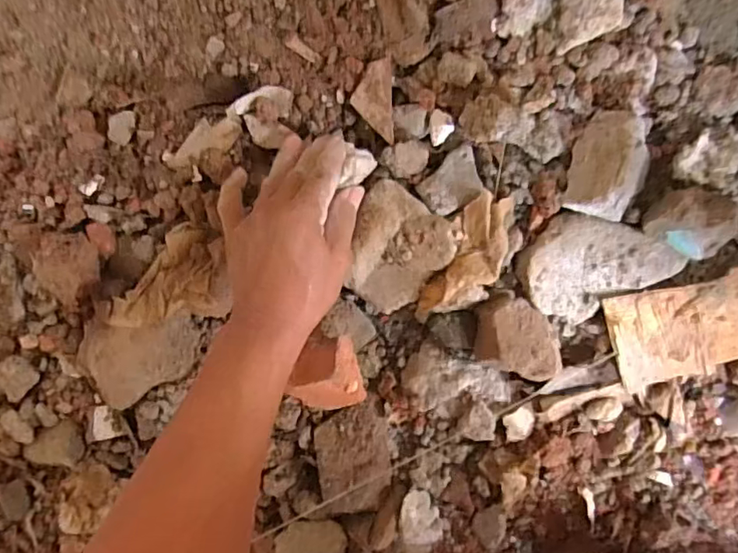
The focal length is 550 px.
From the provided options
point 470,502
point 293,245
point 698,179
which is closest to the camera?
point 293,245

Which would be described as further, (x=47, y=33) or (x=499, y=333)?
(x=47, y=33)

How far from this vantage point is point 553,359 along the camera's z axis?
0.395m

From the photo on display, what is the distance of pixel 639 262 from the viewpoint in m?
0.396

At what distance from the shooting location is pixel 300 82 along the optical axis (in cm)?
42.1

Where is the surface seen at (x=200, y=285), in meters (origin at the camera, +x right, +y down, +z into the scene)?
(-0.124, 0.007, 0.412)

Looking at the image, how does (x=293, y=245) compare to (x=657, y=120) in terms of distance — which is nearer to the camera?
(x=293, y=245)

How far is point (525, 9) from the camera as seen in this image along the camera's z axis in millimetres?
397

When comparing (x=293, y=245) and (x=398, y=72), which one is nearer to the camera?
(x=293, y=245)

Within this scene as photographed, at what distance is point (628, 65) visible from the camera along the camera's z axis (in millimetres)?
395

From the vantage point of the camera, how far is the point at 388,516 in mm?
421

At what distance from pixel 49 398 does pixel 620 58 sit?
0.515m

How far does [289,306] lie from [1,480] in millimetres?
331

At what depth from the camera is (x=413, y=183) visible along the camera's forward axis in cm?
42.5

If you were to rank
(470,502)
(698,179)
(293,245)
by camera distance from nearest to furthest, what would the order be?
(293,245), (698,179), (470,502)

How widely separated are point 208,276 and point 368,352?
13.7 cm

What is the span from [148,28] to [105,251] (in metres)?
0.174

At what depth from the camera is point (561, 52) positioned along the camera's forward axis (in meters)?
0.395

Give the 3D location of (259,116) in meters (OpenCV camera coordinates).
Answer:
(-0.080, -0.118, 0.410)

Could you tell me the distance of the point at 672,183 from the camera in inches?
15.81

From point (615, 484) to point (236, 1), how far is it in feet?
1.485

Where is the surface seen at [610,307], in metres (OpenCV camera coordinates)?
(0.176, 0.023, 0.398)

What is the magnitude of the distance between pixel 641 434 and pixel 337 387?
227 mm
